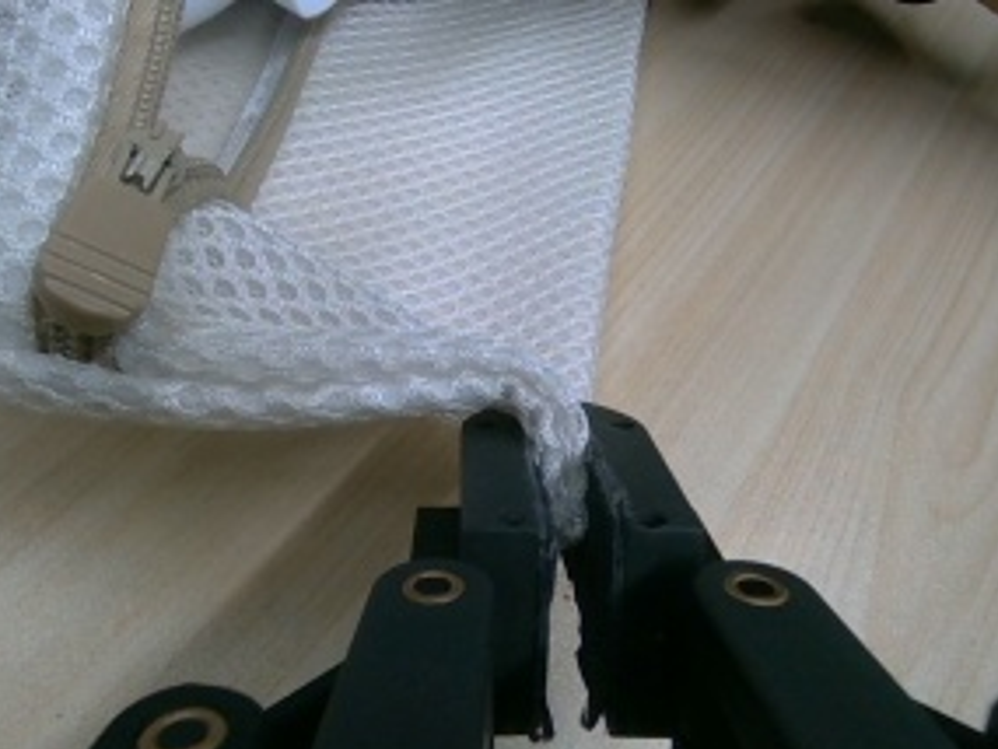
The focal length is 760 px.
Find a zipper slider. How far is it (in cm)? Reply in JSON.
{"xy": [120, 215], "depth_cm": 8.9}
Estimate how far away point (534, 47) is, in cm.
18.0
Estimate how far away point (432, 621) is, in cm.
6.5
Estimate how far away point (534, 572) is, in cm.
7.5
